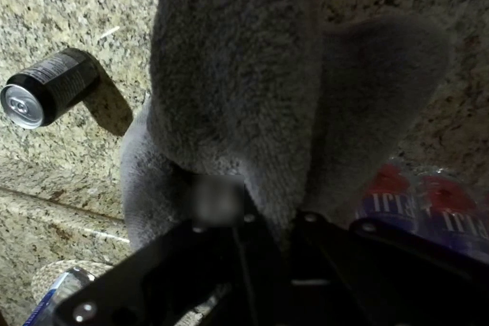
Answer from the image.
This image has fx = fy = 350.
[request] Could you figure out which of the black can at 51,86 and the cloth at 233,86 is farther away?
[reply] The black can
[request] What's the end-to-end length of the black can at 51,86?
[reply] About 13.1 centimetres
